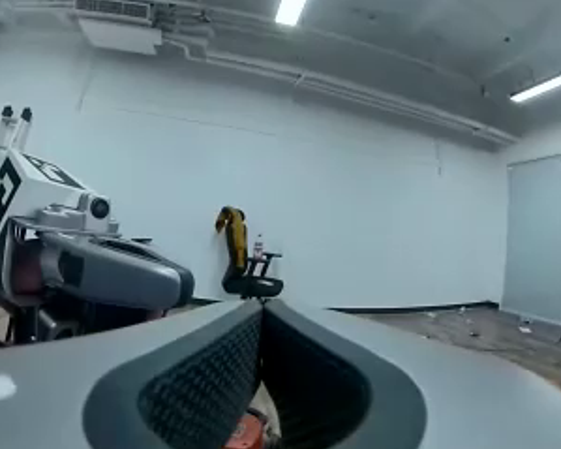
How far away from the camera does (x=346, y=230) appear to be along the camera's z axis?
3.477 m

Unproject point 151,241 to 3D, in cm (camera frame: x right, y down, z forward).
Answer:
(-139.8, 21.6, 293.2)

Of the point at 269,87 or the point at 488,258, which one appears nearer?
the point at 269,87

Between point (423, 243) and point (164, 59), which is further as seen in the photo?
point (423, 243)

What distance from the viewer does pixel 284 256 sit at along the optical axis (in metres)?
3.273

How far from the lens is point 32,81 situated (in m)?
2.597

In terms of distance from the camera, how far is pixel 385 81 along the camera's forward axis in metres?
3.317

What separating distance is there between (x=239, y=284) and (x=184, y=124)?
1904 millimetres

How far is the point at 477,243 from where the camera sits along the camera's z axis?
12.933 ft

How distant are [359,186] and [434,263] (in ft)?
5.193

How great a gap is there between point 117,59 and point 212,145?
5.691 ft

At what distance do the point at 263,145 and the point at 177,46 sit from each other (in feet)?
5.721

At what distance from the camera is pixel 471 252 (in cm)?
391.5

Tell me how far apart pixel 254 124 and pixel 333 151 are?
1050 mm

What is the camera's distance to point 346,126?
11.458ft

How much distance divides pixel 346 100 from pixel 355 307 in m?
2.668

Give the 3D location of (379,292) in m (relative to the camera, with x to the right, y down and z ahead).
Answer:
(1.258, 0.883, 3.558)

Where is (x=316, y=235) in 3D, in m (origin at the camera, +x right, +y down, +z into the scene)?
(0.423, 0.138, 3.378)

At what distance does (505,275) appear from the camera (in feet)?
12.794

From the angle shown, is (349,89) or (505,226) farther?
(505,226)

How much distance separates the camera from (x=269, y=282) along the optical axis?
3.031 metres
